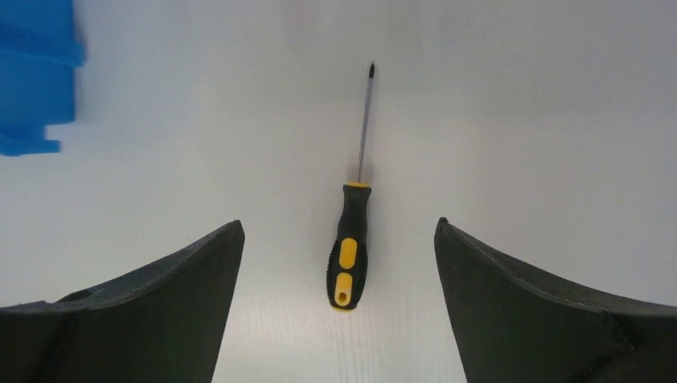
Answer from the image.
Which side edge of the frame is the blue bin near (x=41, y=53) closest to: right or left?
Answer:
left
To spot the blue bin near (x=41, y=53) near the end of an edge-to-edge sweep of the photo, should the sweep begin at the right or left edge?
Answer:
right
